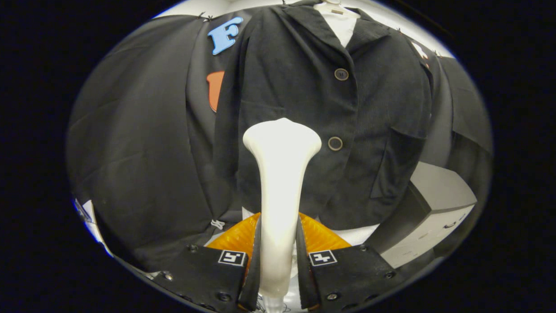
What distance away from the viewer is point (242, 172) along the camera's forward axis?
26.1cm

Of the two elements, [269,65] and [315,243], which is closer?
[315,243]

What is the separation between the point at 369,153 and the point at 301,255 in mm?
203

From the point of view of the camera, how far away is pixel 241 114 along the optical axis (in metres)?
0.226

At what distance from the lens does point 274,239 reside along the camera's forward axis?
9.2 centimetres

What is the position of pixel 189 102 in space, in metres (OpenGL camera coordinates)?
(-0.536, 0.375, -0.695)

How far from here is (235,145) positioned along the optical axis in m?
0.257

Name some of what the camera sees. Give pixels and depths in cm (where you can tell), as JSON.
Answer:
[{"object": "booth wall", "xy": [138, 141]}, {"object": "dark buttoned jacket", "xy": [304, 96], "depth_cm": 19.5}, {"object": "hanger", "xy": [333, 4]}, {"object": "pale cabinet", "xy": [434, 208]}, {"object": "white garment steamer", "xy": [280, 172], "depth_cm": 12.9}]

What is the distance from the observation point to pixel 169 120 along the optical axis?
62.4 centimetres

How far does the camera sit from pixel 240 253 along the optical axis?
6.1 centimetres

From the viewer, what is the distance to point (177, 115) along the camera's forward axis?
2.174 ft

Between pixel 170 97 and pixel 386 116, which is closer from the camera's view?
pixel 386 116

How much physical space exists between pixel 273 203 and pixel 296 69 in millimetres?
215

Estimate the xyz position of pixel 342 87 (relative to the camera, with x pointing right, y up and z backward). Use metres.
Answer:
(0.096, 0.118, -0.176)

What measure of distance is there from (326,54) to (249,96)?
15.2 centimetres

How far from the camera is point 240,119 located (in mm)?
232

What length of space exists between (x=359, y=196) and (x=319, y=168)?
0.106 m

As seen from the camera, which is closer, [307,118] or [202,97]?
[307,118]
